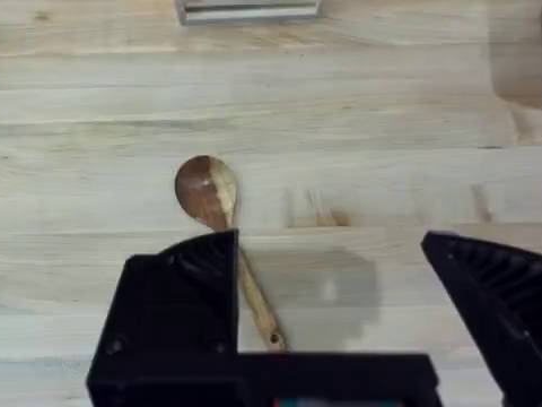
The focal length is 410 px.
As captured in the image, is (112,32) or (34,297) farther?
(112,32)

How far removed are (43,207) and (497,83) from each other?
57.3 centimetres

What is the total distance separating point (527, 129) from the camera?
0.523m

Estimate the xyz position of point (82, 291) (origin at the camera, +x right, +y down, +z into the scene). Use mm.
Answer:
(-215, 100, 455)

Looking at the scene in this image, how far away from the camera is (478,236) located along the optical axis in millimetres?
493

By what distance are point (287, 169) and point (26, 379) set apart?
0.379m

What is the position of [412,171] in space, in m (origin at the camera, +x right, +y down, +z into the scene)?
(0.167, -0.038, 0.504)

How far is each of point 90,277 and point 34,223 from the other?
0.095m

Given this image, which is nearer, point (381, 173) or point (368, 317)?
point (368, 317)

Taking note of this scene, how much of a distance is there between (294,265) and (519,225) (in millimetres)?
266

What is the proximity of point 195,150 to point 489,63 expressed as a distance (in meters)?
0.381

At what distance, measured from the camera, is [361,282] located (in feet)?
1.560

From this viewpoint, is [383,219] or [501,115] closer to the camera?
[383,219]

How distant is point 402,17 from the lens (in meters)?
0.543

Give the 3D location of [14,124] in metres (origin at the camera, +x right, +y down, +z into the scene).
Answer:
(-0.318, -0.097, 0.487)

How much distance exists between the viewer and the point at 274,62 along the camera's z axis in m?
0.522

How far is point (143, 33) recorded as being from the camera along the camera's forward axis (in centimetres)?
52.0

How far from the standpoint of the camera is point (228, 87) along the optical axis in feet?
1.681

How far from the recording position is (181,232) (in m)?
0.474

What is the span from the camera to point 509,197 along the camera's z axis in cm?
50.5

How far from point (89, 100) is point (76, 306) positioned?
0.824 ft
